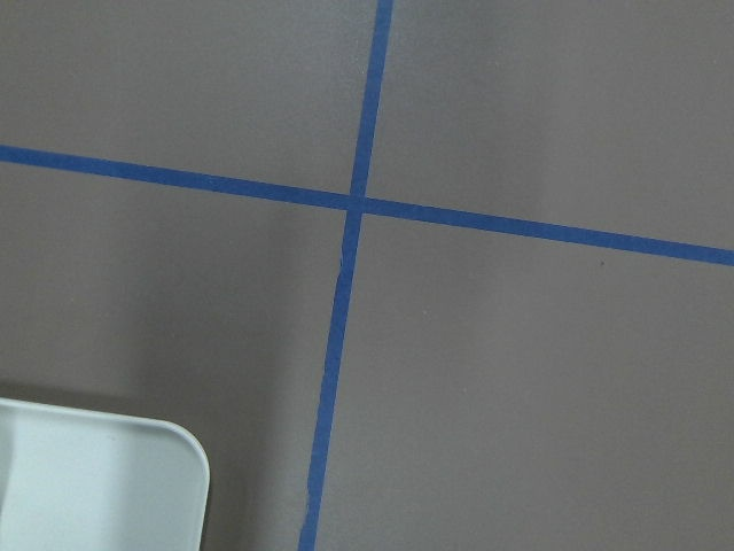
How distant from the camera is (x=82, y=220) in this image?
33.2cm

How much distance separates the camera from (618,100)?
349 millimetres

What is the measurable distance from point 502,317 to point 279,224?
0.155 meters

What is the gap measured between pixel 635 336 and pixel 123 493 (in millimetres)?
339

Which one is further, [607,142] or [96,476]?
[607,142]

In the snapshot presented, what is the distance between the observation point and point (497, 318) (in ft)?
1.119

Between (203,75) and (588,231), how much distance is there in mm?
268

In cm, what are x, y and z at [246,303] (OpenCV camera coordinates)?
(-7.7, 1.9, 33.5)

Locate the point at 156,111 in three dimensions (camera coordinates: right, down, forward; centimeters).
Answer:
(-13.4, -10.3, 33.6)

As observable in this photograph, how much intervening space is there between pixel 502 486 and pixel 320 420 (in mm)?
124

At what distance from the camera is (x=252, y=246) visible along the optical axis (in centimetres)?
33.6

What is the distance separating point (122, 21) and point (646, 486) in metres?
0.451

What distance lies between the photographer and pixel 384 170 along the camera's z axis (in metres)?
0.341

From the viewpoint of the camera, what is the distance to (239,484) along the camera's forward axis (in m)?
0.331

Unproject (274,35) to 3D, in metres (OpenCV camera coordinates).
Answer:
(-0.060, -0.154, 0.341)

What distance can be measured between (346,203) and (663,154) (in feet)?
0.694

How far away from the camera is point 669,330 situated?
0.346 meters

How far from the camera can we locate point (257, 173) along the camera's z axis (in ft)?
1.108

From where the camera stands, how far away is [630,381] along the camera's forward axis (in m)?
0.344
